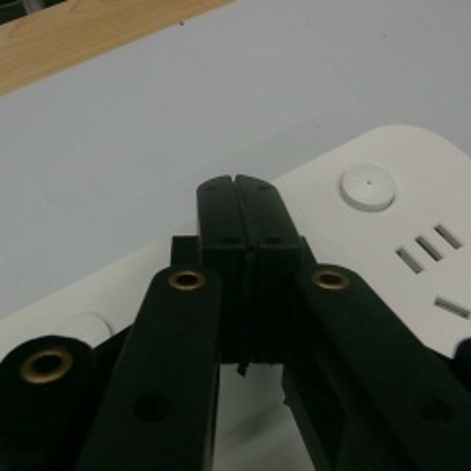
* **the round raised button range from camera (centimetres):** 12
